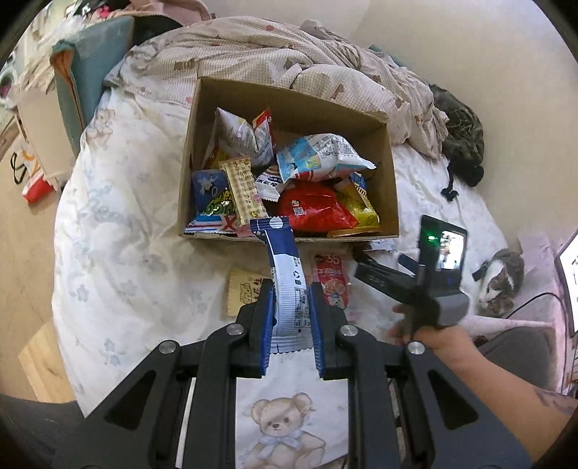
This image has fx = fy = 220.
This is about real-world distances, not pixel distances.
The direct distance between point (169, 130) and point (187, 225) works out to 10.2in.
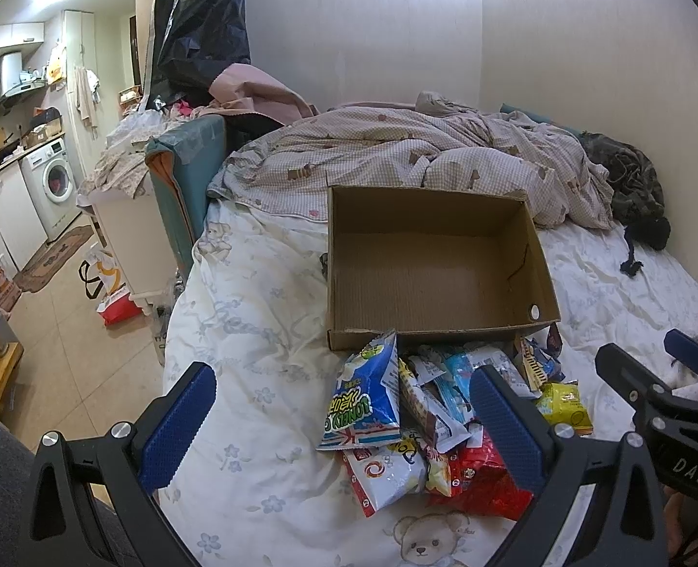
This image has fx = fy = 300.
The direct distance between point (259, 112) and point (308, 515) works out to 43.4in.
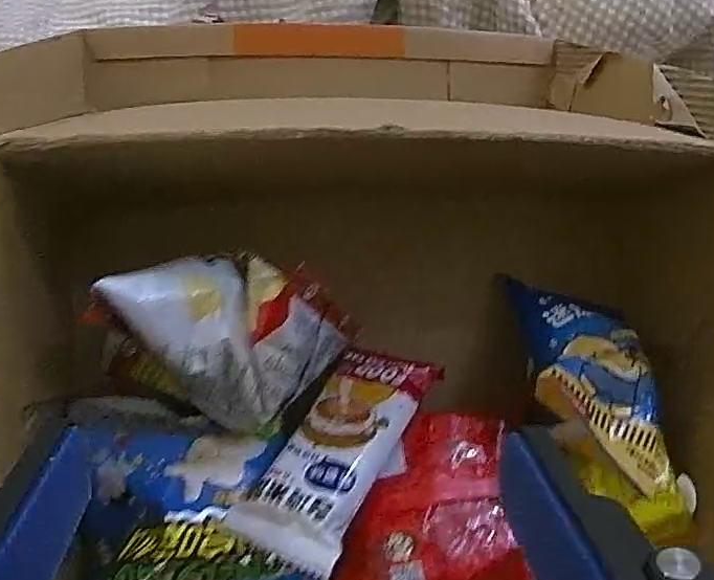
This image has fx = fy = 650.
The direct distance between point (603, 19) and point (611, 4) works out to 0.5in.
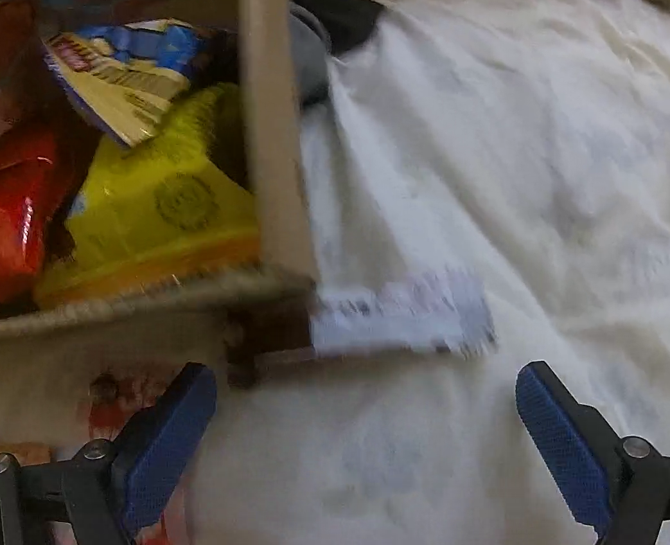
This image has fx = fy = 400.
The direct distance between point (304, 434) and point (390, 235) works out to 3.2in.
